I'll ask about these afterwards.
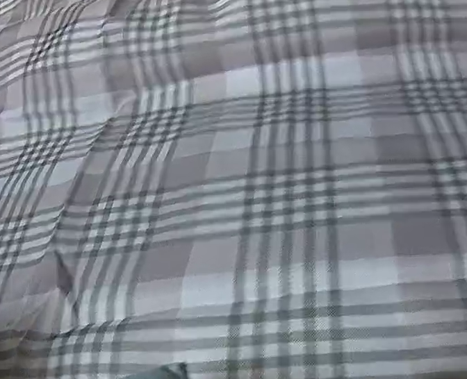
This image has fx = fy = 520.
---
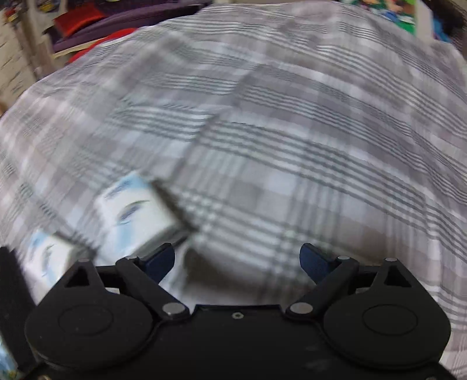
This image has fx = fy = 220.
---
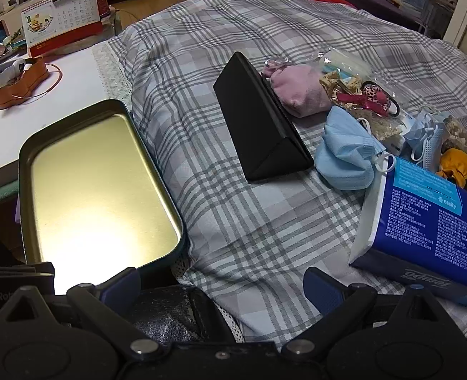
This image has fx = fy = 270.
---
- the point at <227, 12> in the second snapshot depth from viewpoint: 0.44 metres
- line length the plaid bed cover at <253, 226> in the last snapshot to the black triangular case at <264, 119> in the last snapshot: 0.10 metres
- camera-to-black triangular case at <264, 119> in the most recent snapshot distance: 0.25 metres
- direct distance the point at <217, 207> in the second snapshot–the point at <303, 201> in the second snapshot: 0.07 metres
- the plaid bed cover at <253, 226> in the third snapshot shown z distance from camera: 0.25 metres
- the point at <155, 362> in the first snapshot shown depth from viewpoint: 0.21 metres
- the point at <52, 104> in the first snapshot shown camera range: 0.39 metres
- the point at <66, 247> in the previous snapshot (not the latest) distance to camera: 0.14 metres
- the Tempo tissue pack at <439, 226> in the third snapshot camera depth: 0.16 metres
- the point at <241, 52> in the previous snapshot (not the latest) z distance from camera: 0.35 metres
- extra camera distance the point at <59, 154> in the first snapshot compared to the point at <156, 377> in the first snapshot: 0.18 metres
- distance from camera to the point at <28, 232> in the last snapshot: 0.28 metres
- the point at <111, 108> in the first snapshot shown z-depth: 0.39 metres
